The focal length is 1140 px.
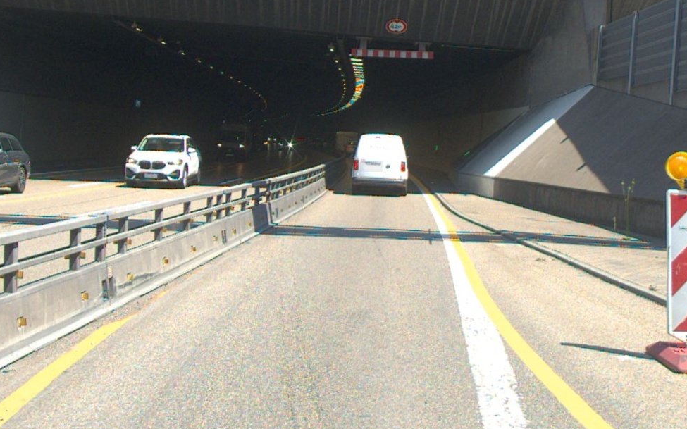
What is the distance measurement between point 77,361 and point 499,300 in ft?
18.2

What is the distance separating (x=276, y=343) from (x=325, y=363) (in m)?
0.85

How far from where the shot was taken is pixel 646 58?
30.6 m

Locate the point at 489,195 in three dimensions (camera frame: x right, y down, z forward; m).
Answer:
(4.65, -0.59, 36.40)

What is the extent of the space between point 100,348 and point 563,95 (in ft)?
103

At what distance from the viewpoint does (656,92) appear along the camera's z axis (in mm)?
29140

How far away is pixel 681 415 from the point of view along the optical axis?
23.1ft

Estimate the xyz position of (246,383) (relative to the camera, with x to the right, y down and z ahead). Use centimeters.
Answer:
(-65, 107, 767)

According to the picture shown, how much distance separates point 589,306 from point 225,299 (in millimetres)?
3828

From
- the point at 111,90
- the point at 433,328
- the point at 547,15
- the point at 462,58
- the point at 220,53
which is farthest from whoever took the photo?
the point at 111,90

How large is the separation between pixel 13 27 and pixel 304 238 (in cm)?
3073

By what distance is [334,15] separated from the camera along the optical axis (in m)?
39.3

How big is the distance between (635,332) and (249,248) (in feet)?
26.2

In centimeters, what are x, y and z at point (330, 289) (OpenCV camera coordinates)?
(-14, 79, 1273)

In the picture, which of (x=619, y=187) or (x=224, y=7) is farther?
(x=224, y=7)

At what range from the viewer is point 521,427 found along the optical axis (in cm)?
664

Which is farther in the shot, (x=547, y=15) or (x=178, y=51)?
(x=178, y=51)

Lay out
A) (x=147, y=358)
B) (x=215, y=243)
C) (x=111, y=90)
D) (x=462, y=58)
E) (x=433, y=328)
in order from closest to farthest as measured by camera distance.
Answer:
1. (x=147, y=358)
2. (x=433, y=328)
3. (x=215, y=243)
4. (x=462, y=58)
5. (x=111, y=90)

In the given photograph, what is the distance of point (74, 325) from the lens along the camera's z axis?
9.27 metres

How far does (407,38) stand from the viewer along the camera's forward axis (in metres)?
40.4

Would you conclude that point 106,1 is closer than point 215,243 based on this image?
No

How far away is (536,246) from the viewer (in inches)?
743

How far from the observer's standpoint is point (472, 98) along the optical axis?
2201 inches
